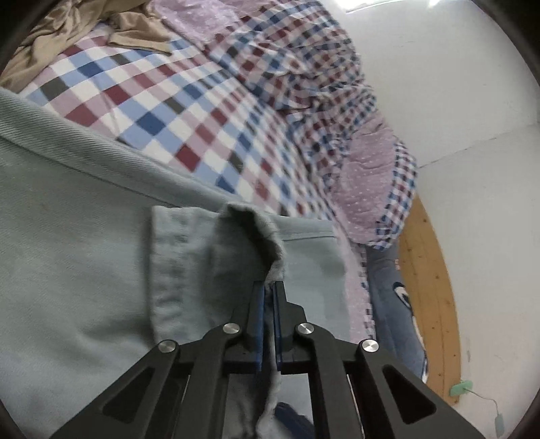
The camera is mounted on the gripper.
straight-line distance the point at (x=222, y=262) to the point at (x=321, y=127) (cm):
53.6
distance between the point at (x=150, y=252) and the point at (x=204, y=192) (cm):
6.2
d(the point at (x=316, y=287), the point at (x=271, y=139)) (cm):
26.2
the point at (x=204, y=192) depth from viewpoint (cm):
14.4
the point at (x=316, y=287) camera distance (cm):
24.4
